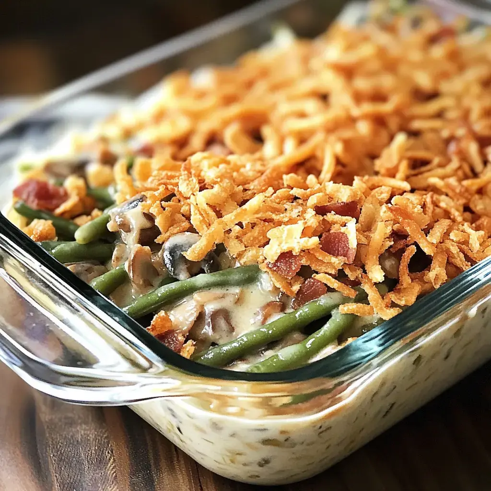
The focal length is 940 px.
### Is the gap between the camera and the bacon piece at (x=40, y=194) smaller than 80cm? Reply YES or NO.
YES

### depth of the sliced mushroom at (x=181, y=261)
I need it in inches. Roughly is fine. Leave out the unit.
18

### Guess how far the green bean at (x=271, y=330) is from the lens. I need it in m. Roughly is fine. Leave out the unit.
0.44

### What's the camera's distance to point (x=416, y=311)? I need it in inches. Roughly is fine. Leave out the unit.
17

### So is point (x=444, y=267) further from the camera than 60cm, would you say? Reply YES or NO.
NO

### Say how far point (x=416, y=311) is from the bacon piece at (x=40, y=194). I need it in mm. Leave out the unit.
240

